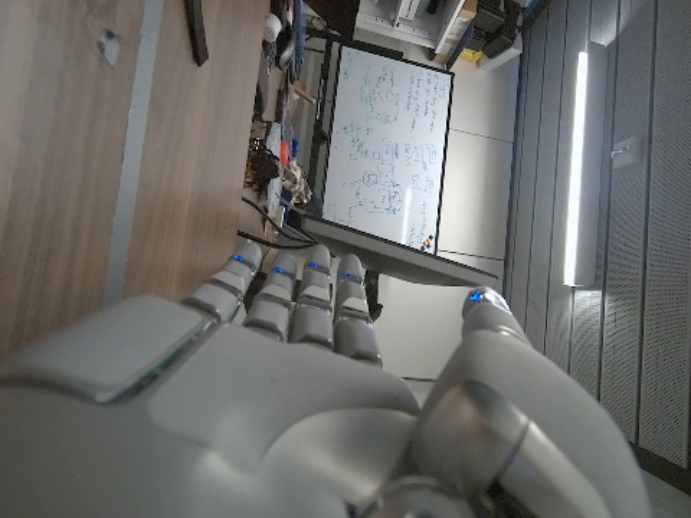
[request] Under 3 meters from the camera, the spot at <439, 157>?
[reply] yes
[request] Depth reading at the whiteboard seen at <385, 144>? Answer in a sentence.
[reply] The camera is separated from the whiteboard seen at <385, 144> by 2.05 meters.
[request] Where along the depth axis is the spot at <17, 131>, counting from the camera? Answer in a sentence.
[reply] The spot at <17, 131> lies at roughly 0.14 meters from the camera.
[request] Find the distance between the spot at <363, 216> and the camera. Answer in a sentence.
[reply] The camera sees the spot at <363, 216> at a depth of 2.01 meters.
[request] Find the distance between the whiteboard seen at <385, 144> and the spot at <229, 52>. Answer in a sentence.
[reply] The estimated distance from the spot at <229, 52> to the whiteboard seen at <385, 144> is 1.80 meters.
[request] What distance is the spot at <144, 76> from the camera at? Answer in a sentence.
[reply] The estimated depth of the spot at <144, 76> from the camera is 0.22 meters.
[request] Quick one: the spot at <508, 105> nearer the lens than the spot at <229, 52>?
[reply] no
[request] In the actual world, the spot at <511, 53> is how far from the spot at <439, 157>? Answer in a sentence.
[reply] A string stretched from the spot at <511, 53> to the spot at <439, 157> would measure 0.91 meters.
